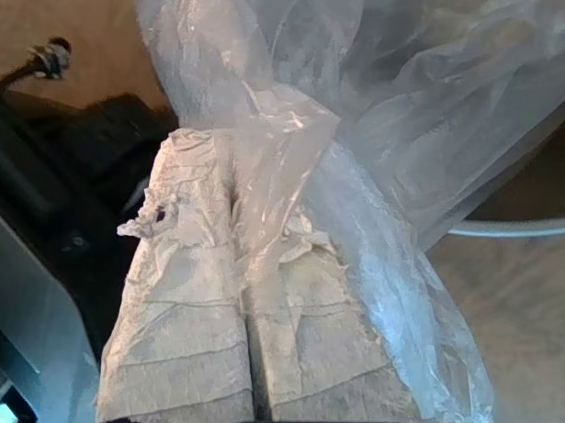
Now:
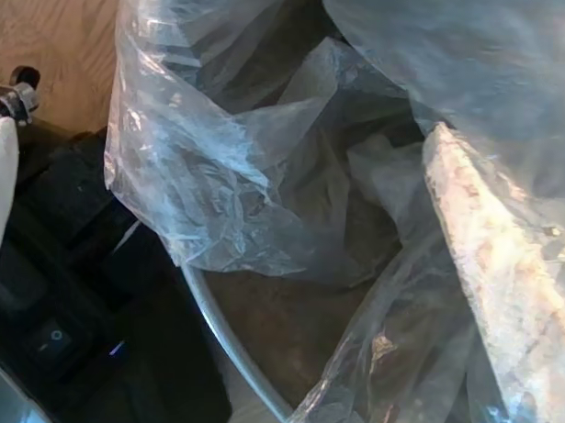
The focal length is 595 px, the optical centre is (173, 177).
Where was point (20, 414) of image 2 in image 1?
[47, 296]
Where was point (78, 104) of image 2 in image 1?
[99, 84]
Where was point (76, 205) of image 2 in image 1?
[98, 151]
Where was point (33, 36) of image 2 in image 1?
[64, 29]
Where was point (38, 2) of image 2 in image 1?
out of view
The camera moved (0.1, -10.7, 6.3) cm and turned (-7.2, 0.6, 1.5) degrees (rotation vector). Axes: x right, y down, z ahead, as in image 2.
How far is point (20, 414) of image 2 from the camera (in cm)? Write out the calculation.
Same point in image 1: (47, 296)
Lens distortion: small
With the camera's turn undone = (47, 296) rotated by (7.2, -0.6, -1.5) degrees = (45, 223)
Disparity in y = 223 - 414 = -191 px
Pixels from centre = 223 - 177 = 46 px
Depth = (focal length · move down - pixels from centre · move ahead) / disparity = (595 · (-10.7) - 46 · 6.3) / (-191) = (-6366.5 - 289.8) / (-191) = -6656.3 / (-191) = 34.8 cm
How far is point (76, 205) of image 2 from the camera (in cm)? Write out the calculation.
Same point in image 1: (98, 151)
Lens distortion: small
With the camera's turn undone = (98, 151) rotated by (7.2, -0.6, -1.5) degrees = (89, 77)
Disparity in y = 77 - 205 = -128 px
Pixels from centre = 77 - 177 = -100 px
Depth = (focal length · move down - pixels from centre · move ahead) / disparity = (595 · (-10.7) - (-100) · 6.3) / (-128) = (-6366.5 - (-630)) / (-128) = -5736.5 / (-128) = 44.8 cm
